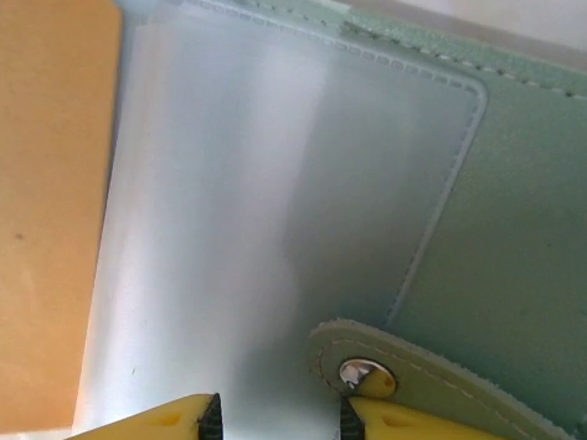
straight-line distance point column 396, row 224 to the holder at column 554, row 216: 0.9 inches
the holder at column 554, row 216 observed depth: 2.6 inches
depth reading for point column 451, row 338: 3.0 inches
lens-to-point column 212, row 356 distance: 3.9 inches
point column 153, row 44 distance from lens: 3.4 inches
